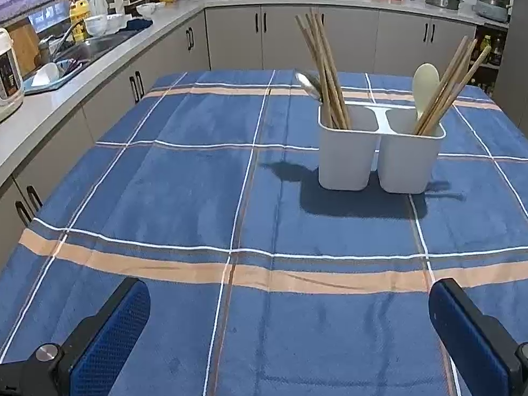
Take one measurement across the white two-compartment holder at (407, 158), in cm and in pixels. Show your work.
True span ≈ 9.6 cm
Edge pixels: (379, 178), (383, 105)
Span in pixels = sqrt((383 - 379)^2 + (178 - 105)^2) = 73 px
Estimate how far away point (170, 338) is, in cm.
26.7
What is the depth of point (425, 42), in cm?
210.8
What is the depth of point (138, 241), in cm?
35.5
